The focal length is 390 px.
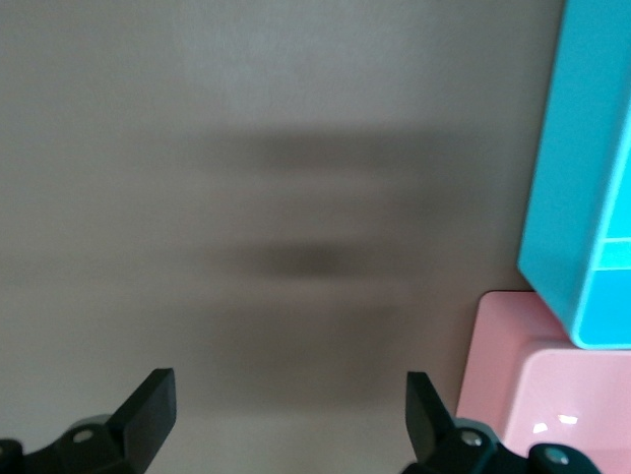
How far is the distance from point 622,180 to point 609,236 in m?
0.051

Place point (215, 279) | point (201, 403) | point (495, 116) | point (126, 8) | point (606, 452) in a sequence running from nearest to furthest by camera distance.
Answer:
point (126, 8), point (495, 116), point (215, 279), point (201, 403), point (606, 452)

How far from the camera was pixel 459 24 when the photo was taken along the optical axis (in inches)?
11.19

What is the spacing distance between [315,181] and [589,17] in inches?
8.54

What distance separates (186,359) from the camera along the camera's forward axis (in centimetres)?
38.7

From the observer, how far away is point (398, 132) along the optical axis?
0.311 m

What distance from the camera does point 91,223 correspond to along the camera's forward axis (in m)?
0.336

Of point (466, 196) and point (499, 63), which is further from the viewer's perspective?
point (466, 196)

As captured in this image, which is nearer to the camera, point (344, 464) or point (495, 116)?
point (495, 116)

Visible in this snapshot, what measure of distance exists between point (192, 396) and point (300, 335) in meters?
0.134

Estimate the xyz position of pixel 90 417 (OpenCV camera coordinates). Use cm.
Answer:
(-23.6, 19.0, 41.2)

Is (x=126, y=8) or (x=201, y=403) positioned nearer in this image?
(x=126, y=8)

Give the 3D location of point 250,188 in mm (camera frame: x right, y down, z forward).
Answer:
(-54, -40, 326)

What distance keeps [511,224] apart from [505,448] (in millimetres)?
270

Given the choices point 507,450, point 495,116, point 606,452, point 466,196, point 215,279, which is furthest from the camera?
point 606,452

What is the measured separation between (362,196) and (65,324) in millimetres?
302

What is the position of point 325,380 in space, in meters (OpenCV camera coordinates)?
(0.010, 0.146, 0.398)

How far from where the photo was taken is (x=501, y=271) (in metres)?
0.356

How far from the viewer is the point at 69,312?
367 mm

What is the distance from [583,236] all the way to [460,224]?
0.324ft

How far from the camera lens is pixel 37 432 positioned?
1.374 feet

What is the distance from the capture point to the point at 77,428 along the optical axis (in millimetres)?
108

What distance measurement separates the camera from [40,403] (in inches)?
15.94
